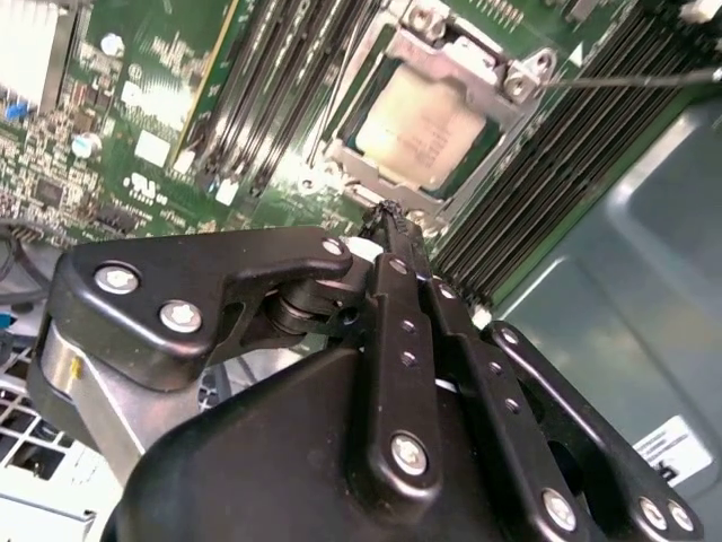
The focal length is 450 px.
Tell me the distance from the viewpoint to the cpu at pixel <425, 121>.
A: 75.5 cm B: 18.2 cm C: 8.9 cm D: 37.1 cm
B: 18.2 cm

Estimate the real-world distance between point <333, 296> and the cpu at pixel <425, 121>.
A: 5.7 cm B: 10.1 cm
B: 10.1 cm

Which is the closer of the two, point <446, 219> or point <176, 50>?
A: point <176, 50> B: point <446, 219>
A: point <176, 50>

